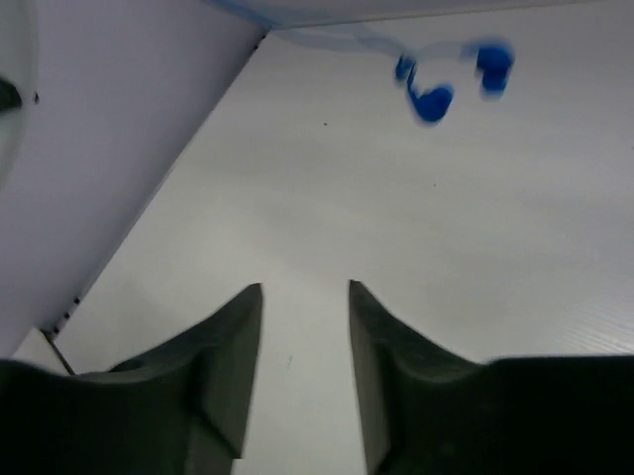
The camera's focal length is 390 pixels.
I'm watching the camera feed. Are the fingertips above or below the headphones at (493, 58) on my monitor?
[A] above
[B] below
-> B
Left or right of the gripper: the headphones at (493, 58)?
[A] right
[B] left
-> A
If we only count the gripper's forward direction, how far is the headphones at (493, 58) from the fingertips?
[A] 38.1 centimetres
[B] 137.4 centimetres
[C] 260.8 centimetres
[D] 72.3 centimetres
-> A
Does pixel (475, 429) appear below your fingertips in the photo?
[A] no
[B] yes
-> B
